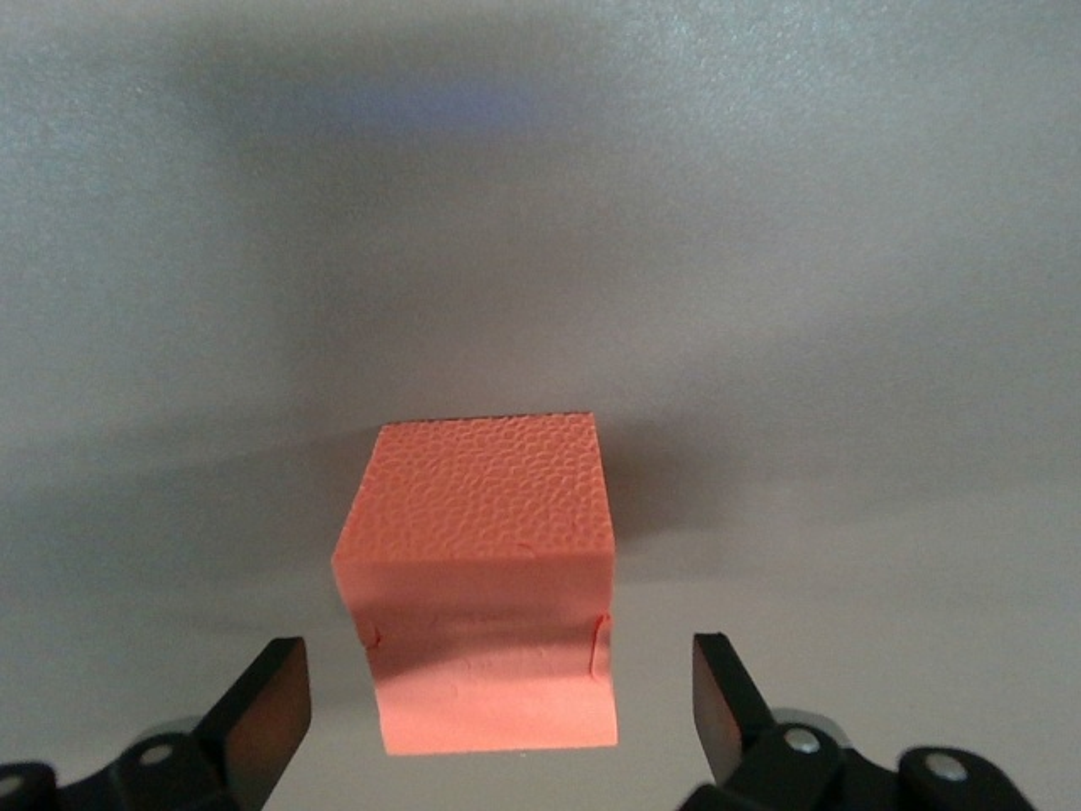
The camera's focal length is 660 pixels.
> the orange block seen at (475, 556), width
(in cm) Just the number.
6.0
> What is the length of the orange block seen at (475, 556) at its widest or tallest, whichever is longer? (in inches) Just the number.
3.4
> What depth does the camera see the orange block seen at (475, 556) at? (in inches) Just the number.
5.5
